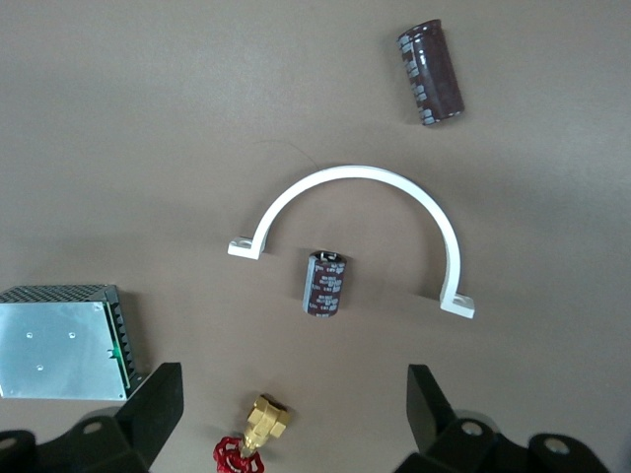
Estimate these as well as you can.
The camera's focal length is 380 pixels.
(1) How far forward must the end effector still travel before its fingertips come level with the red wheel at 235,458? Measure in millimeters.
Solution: 181 mm along the approach axis.
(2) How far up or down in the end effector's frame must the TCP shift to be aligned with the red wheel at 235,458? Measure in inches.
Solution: Go 6.3 in down.
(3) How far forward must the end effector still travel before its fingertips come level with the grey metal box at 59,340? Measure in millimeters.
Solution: 163 mm along the approach axis.
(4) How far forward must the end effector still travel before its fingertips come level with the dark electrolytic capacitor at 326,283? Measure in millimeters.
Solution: 134 mm along the approach axis.
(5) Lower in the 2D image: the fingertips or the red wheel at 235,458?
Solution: The red wheel at 235,458 is lower in the 2D image.
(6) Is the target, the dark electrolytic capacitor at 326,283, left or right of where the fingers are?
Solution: Right.
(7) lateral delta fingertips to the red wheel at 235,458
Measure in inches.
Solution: Around 2.7 in left.
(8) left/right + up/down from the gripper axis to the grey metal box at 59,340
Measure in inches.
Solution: Move 8.5 in left and 1.6 in down.
